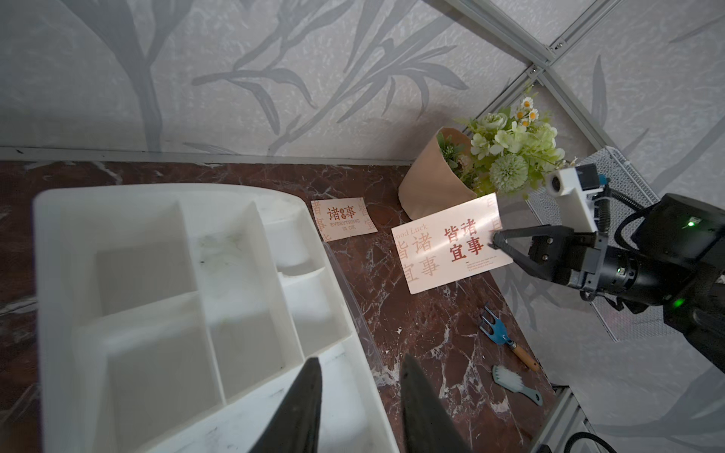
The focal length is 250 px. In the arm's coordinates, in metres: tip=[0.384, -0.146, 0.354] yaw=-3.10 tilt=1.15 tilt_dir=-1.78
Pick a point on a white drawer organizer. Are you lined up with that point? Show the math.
White drawer organizer: pixel (190, 296)
Spot straight below the gripper: (276, 392)
Error right in the image ≈ -0.070 m
Error up in the image ≈ 0.040 m
Image right, in the arm's axes = (cos(yaw), sin(yaw)) = (cos(-3.10), sin(-3.10)) = (-0.999, -0.042)
Image up, in the arm's axes = (-sin(yaw), cos(yaw)) = (0.042, -0.999)
Move = error right × image right + error up × image up = -0.070 × (-0.999, -0.042) + 0.040 × (0.042, -0.999) = (0.072, -0.037) m
Goal = tip + move = (0.384, -0.146) + (0.072, -0.037) = (0.456, -0.183) m
Length of the move = √(0.072² + (-0.037)²) = 0.081 m
Lined up (within 0.02 m)? 0.081 ≥ 0.02, so no
